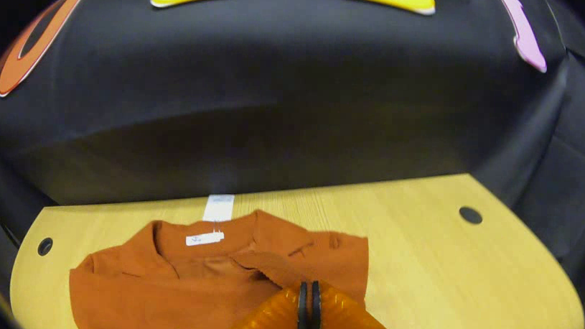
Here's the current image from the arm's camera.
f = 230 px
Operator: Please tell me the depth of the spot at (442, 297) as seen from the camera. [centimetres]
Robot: The spot at (442, 297) sits about 18.7 centimetres away.
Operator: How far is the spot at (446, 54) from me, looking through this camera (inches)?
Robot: Roughly 9.7 inches from the viewpoint.
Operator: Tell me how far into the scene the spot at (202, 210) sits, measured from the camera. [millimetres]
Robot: It's roughly 363 millimetres from the lens.
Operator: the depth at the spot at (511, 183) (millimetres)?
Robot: Estimated at 450 millimetres.
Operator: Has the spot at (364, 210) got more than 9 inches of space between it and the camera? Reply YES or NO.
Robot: YES
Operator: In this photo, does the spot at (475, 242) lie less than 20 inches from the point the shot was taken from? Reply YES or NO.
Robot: YES
